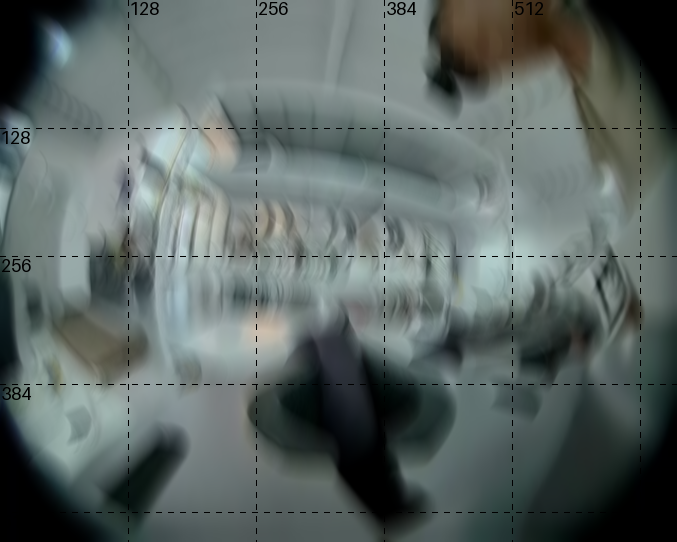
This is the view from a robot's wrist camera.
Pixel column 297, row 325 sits 41.3 inches from the camera.
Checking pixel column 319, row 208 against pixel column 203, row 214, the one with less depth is pixel column 319, row 208.
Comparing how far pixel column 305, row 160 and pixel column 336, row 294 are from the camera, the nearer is pixel column 305, row 160.
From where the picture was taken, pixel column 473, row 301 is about 53.5 inches away.
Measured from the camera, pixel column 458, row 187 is 47.1 inches away.
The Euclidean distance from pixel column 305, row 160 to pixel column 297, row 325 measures 50.1 inches.
